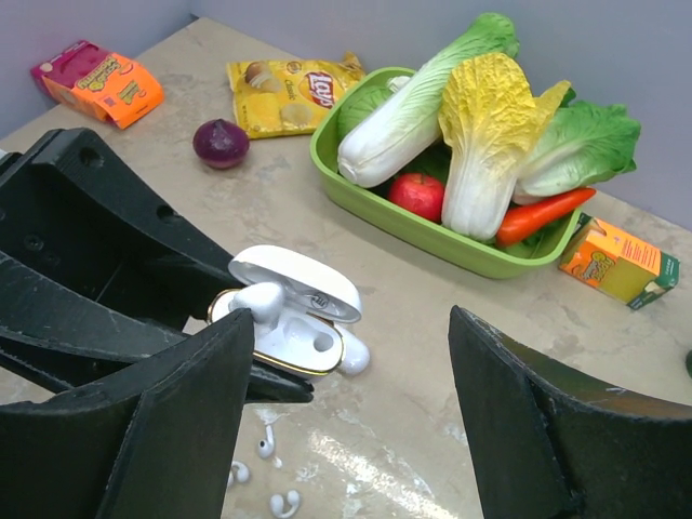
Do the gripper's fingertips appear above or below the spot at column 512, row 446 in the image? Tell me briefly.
The gripper's fingertips appear above the spot at column 512, row 446 in the image.
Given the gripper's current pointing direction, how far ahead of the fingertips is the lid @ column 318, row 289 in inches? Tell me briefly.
About 0.4 inches.
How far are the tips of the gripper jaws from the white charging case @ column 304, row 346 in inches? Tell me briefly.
Approximately 1.0 inches.
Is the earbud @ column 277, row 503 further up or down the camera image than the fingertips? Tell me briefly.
The earbud @ column 277, row 503 is further down in the camera image.
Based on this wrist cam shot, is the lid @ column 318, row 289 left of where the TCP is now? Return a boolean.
True
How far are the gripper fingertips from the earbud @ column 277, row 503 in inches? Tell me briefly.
My estimate: 12.8 inches.
